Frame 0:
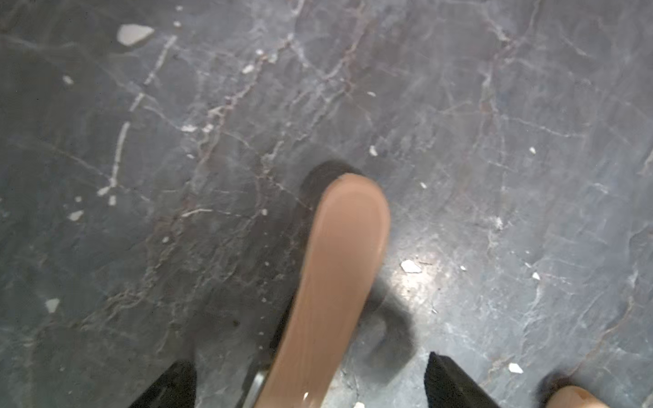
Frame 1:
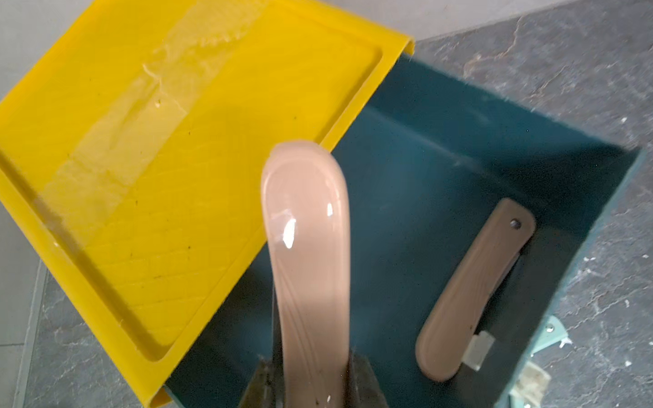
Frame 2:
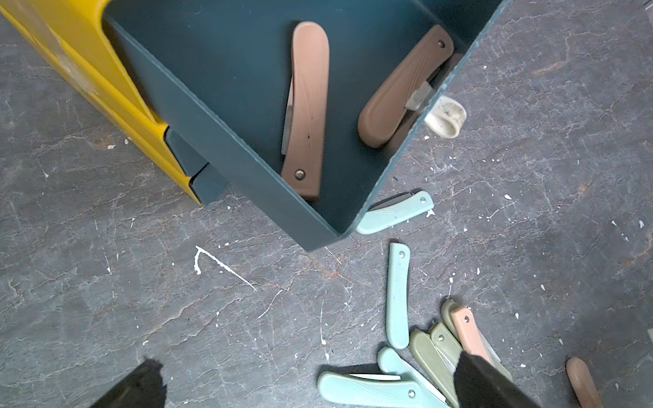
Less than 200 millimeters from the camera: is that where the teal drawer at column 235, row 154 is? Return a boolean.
True

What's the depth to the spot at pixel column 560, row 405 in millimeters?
334 millimeters.

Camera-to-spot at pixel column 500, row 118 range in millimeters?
418 millimeters.

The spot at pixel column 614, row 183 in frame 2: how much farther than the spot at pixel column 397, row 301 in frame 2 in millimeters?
127 millimeters.

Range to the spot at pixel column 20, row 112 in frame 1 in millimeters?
180 millimeters.

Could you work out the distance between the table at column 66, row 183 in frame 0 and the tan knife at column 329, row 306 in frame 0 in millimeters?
79 millimeters.

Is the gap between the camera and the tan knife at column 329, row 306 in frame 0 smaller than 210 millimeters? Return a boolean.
True

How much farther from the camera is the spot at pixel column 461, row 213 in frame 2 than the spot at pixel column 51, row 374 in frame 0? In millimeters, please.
279 millimeters.

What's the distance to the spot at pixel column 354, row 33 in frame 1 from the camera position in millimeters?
149 millimeters.

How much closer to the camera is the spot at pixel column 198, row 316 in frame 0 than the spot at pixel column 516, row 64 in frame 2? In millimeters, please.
361 millimeters.

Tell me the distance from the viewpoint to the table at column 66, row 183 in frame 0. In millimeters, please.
80 millimeters.

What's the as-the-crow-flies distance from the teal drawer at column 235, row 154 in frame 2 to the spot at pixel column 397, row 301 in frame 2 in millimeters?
248 millimeters.

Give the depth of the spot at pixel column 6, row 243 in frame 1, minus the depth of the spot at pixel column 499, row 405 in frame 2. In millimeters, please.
356 millimeters.

